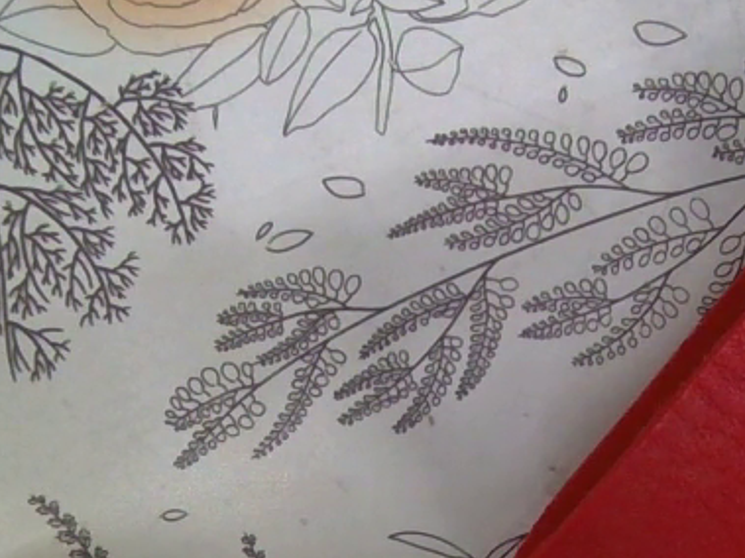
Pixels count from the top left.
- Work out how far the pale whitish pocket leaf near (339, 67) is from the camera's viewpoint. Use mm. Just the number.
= 102
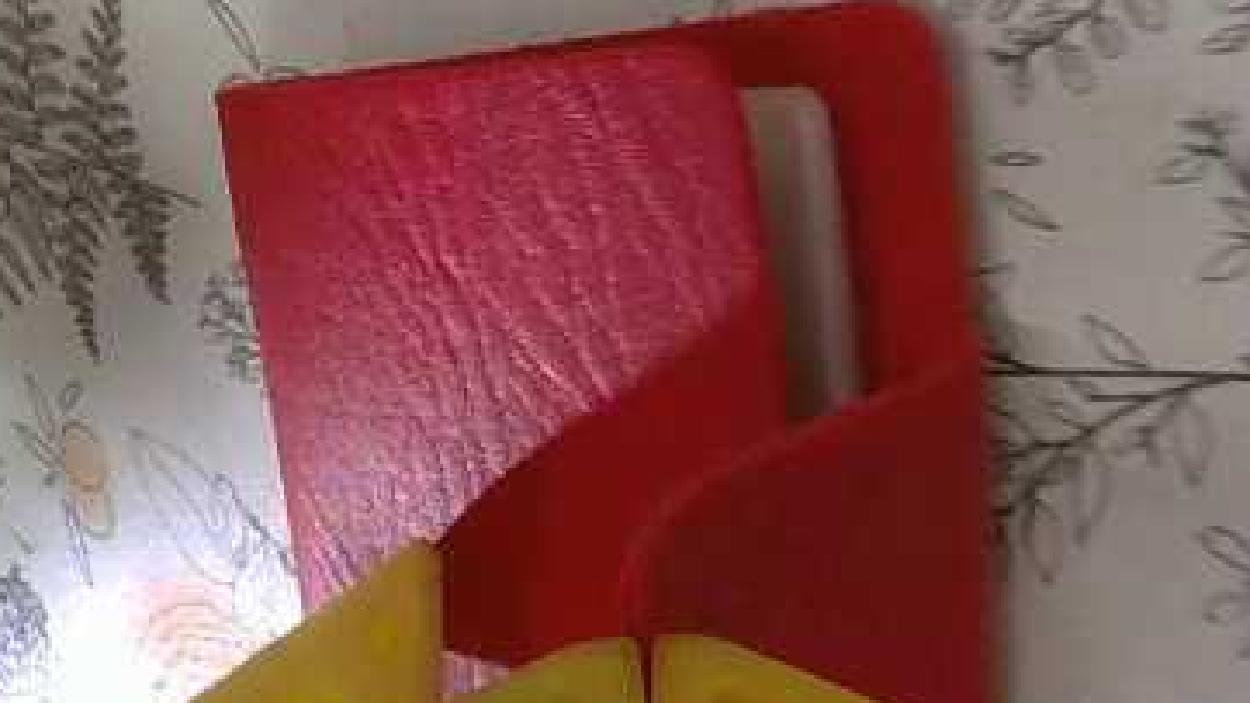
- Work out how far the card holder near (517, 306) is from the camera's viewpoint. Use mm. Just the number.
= 130
